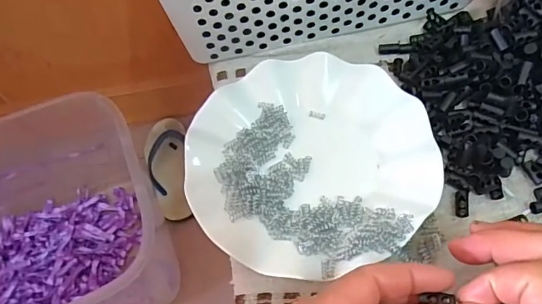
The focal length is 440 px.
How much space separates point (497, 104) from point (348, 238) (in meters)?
0.162

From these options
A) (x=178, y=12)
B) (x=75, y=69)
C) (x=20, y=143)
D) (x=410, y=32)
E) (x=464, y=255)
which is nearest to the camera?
(x=464, y=255)

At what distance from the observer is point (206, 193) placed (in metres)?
0.326

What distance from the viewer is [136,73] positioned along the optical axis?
834mm

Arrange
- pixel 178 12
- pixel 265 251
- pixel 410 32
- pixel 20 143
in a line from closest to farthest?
pixel 265 251 < pixel 178 12 < pixel 410 32 < pixel 20 143

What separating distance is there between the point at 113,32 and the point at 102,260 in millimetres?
405

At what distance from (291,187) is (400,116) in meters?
0.103

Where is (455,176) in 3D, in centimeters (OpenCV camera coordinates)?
(13.8, 1.9, 32.6)

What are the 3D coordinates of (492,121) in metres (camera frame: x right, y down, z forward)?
(0.173, -0.024, 0.339)

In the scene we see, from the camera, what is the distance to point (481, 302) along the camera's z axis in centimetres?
22.2

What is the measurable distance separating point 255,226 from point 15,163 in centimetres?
79.3

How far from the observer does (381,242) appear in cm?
28.9

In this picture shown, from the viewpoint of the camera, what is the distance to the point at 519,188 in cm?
32.1

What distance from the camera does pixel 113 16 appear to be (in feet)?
2.369

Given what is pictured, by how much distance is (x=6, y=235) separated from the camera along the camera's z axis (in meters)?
0.852

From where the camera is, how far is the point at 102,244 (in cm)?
84.2

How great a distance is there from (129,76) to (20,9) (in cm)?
20.7

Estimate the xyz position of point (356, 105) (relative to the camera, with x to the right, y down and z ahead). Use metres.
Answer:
(0.071, -0.039, 0.365)

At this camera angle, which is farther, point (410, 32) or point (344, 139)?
point (410, 32)

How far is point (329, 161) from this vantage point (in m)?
0.349

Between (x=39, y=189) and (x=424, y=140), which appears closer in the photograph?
(x=424, y=140)

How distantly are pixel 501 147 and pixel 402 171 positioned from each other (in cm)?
7.6
